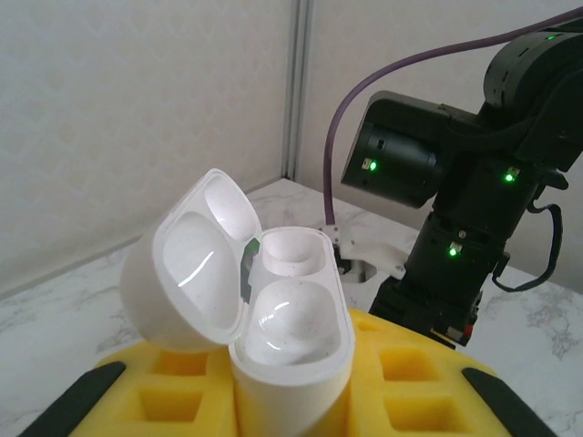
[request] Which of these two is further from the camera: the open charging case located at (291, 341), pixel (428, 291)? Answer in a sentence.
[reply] From the camera's viewpoint, the farther of the open charging case located at (291, 341) and pixel (428, 291) is pixel (428, 291).
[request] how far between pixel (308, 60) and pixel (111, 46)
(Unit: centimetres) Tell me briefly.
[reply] The distance separating pixel (308, 60) and pixel (111, 46) is roughly 45.6 centimetres.
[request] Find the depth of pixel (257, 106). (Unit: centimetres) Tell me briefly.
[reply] The camera depth at pixel (257, 106) is 78.5 centimetres.
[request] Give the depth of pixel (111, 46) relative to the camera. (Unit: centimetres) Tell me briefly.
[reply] Along the camera's viewing axis, pixel (111, 46) is 49.1 centimetres out.
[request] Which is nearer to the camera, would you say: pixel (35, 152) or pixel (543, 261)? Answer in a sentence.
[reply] Checking pixel (35, 152) against pixel (543, 261), the one with less depth is pixel (35, 152).
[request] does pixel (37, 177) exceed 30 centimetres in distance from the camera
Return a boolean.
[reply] True
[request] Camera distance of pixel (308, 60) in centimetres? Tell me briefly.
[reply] From the lens, pixel (308, 60) is about 81.9 centimetres away.
